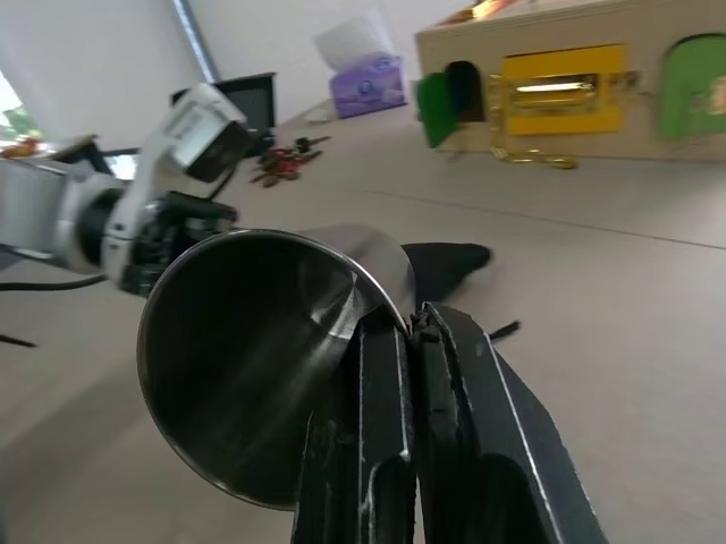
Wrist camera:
1. Could you work out the distance between the spot at (210, 417) and the spot at (169, 436) in millimetres?
12 millimeters.
2. Could you work out the distance between the spot at (614, 354) and the spot at (345, 95)?
1. 568 millimeters
2. 313 millimeters
1
3. Could you work out the distance between the spot at (661, 485) and the spot at (665, 450) in millimetres?
16 millimeters.
4. Camera-to-spot at (661, 485) range?
1. 178 millimeters
2. 82 millimeters
3. 387 millimeters
4. 38 millimeters
1
5. Estimate depth: the spot at (665, 450).
1. 126 millimeters
2. 188 millimeters
2
6. which of the spot at (345, 95) and the spot at (169, 436) does the camera see from farther away
1. the spot at (169, 436)
2. the spot at (345, 95)
2
7. Camera-to-spot at (210, 417) range?
1. 109 millimeters
2. 76 millimeters
3. 53 millimeters
1
8. So how far away from us is the spot at (469, 261) in this picture?
1. 315 millimeters
2. 466 millimeters
3. 690 millimeters
4. 213 millimeters
1
